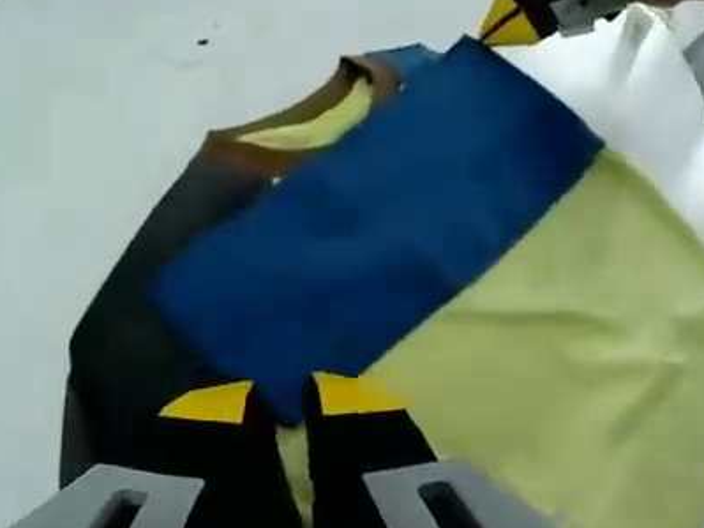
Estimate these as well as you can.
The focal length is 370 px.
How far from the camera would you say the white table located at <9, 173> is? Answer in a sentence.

Its depth is about 15.9 centimeters.

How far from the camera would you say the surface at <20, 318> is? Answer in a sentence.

Its depth is about 12.5 centimeters.

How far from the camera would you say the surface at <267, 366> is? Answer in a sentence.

Its depth is about 13.8 centimeters.

